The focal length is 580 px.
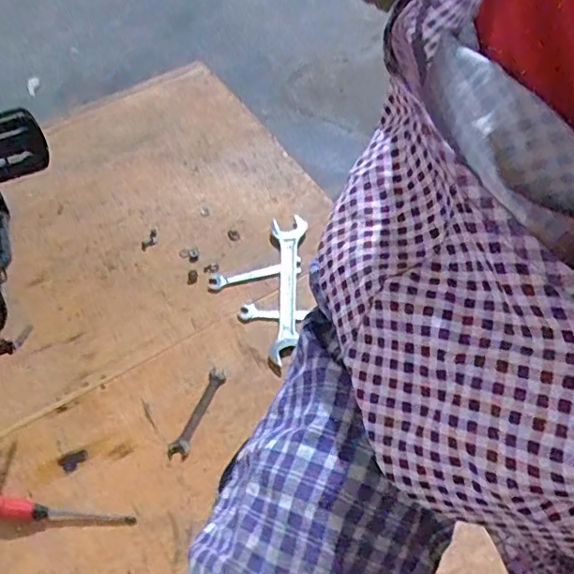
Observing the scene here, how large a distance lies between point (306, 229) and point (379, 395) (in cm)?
80.6

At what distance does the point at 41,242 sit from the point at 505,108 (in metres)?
0.97

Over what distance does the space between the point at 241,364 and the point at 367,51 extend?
2.999 feet

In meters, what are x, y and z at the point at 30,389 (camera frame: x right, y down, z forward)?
(-0.393, 0.157, 0.886)

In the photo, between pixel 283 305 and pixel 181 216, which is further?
pixel 181 216

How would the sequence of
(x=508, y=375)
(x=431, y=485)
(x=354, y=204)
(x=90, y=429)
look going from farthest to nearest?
(x=90, y=429) → (x=354, y=204) → (x=431, y=485) → (x=508, y=375)

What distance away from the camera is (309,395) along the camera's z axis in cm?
28.7

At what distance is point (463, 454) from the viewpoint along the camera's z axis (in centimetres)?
21.5

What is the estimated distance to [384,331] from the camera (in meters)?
0.24

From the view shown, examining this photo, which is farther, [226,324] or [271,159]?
[271,159]

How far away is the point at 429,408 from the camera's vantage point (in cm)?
22.9

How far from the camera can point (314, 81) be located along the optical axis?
52.50 inches

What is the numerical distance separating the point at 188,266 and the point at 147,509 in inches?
16.14

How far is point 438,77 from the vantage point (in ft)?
0.79

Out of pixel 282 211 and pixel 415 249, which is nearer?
pixel 415 249

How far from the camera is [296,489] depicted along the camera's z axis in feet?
0.83

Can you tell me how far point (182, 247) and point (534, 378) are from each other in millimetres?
891

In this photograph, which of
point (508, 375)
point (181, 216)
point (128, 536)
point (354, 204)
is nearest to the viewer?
point (508, 375)

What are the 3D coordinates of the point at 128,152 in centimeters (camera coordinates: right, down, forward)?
(-33.9, -28.7, 123.2)

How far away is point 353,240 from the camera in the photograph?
276 mm

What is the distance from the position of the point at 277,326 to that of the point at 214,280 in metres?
0.15

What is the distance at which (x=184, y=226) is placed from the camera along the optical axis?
3.505 ft

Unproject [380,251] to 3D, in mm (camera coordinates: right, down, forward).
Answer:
(42, -16, 262)
